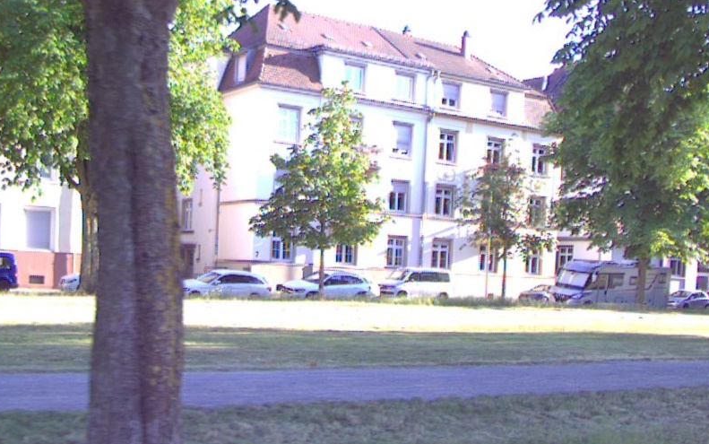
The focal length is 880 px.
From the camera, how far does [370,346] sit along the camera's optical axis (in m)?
13.9

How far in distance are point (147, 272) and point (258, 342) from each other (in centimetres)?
891

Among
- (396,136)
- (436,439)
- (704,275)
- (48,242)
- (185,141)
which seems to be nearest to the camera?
(436,439)

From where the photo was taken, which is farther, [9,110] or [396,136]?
[396,136]

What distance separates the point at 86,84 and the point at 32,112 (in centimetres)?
2020

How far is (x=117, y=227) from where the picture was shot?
491cm

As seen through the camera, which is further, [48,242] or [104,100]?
[48,242]

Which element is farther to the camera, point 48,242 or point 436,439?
point 48,242

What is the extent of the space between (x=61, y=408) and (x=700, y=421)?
19.5ft

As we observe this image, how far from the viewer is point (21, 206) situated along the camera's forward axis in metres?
41.6

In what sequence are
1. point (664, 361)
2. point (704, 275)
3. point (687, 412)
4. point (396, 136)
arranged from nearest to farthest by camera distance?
point (687, 412), point (664, 361), point (396, 136), point (704, 275)

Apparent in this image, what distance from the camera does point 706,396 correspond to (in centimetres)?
1031

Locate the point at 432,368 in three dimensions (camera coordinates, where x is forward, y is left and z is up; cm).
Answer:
(1082, -93, -171)

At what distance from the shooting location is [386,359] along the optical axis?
11.7 metres

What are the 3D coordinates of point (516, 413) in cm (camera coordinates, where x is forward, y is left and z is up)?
(847, -151, -174)

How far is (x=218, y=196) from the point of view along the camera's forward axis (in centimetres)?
5207

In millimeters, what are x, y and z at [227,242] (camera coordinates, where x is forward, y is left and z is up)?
(50913, 7444, -1141)

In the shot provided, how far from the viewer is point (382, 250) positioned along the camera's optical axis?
54.7m

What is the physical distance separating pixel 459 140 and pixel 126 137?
54.2 m

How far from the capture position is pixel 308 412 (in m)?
7.47

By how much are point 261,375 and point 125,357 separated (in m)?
4.39

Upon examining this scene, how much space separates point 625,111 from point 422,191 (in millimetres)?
41959

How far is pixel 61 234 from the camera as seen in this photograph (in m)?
42.5
